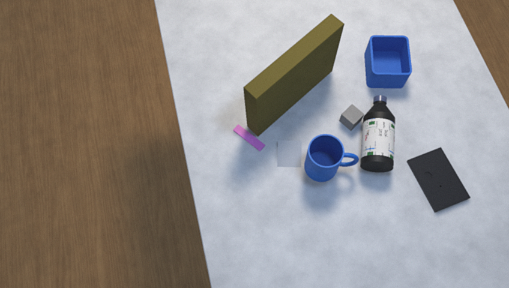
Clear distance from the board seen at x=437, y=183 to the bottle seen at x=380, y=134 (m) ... 0.041 m
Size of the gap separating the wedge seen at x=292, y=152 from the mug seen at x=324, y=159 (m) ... 0.006 m
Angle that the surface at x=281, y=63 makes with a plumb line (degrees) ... 90 degrees
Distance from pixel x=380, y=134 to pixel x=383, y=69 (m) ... 0.212 m
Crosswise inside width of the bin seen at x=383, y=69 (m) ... 0.081 m
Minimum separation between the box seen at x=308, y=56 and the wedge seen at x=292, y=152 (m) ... 0.041 m
